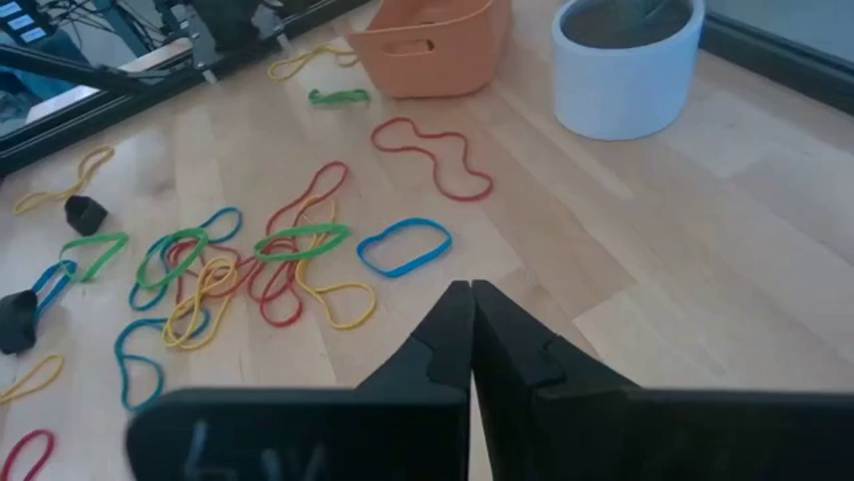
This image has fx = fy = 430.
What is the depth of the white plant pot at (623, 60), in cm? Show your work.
Physical size ~ 9.4 cm
Edges: (553, 70), (693, 70)
Apparent size = 693 - 553 = 140 px
Distance = focal length * physical size / apparent size = 430 * 9.4 / 140 = 28.9 cm
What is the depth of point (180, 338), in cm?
31.4
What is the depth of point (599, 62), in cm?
28.8
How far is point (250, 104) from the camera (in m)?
0.506
